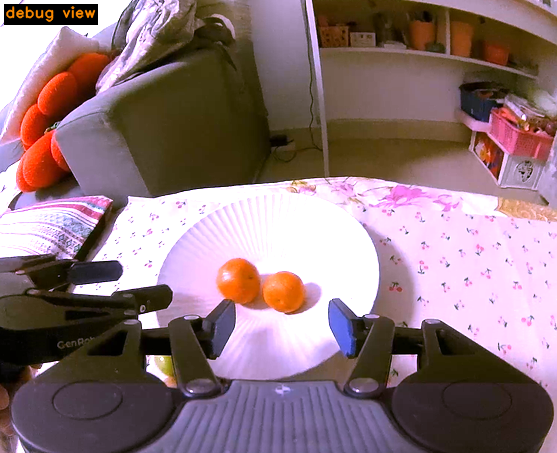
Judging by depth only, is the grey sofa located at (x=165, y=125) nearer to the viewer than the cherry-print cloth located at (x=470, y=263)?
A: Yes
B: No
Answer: B
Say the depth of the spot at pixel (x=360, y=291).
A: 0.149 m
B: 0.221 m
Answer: B
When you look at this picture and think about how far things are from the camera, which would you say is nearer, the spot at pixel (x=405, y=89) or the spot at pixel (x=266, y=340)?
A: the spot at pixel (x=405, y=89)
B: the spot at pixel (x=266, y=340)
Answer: B
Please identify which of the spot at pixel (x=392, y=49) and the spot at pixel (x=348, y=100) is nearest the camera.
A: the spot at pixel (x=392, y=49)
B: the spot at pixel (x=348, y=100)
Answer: A
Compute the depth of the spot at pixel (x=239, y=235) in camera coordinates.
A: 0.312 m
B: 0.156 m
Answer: A
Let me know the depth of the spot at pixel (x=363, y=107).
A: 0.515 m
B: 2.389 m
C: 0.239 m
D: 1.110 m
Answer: D
